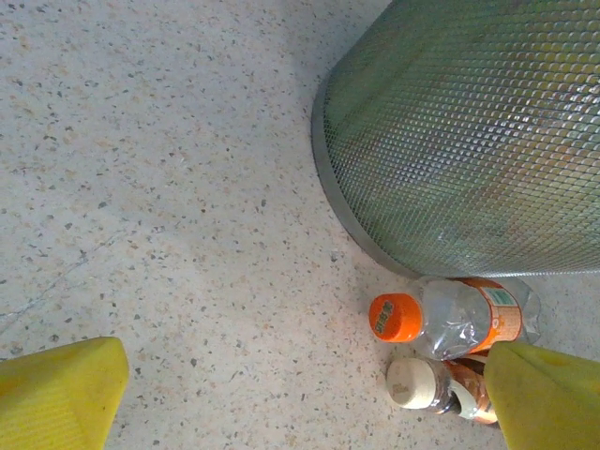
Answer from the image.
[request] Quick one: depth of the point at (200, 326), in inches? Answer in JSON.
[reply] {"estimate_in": 8.0}
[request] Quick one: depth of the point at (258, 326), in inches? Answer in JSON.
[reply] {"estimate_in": 8.7}
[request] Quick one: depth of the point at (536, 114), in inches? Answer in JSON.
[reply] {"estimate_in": 6.1}
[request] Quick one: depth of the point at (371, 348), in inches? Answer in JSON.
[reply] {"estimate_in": 10.2}
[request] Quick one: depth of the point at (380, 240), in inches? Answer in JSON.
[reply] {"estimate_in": 10.0}
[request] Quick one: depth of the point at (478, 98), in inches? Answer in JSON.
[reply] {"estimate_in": 6.7}
